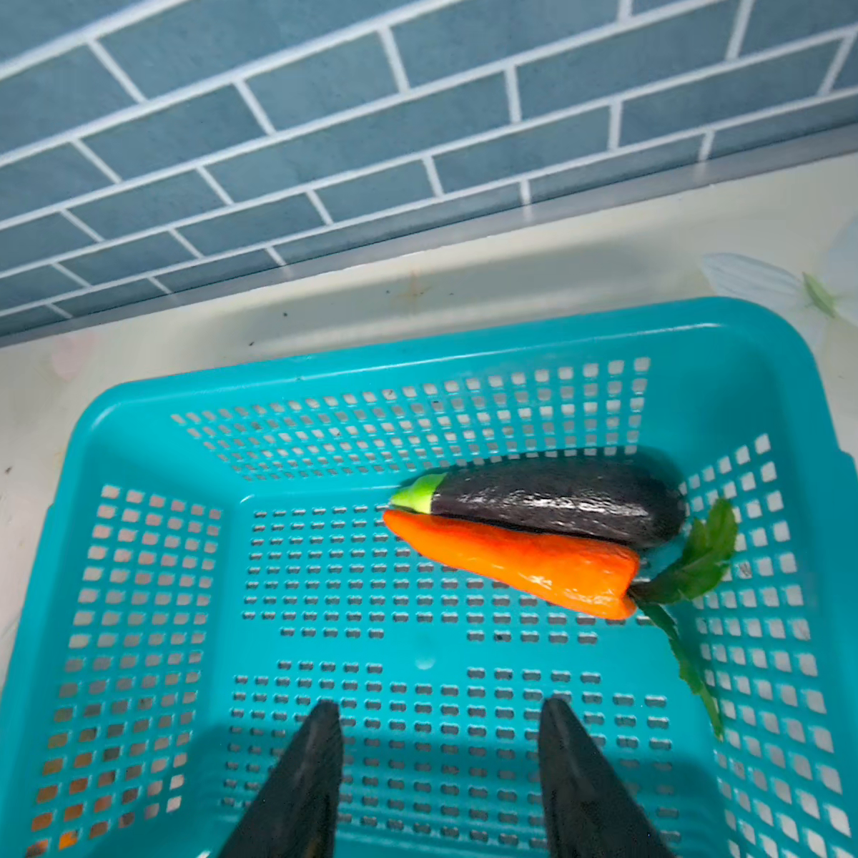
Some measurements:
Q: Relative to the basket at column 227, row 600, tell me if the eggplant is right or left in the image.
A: right
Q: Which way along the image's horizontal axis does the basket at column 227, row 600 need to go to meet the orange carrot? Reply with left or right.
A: right
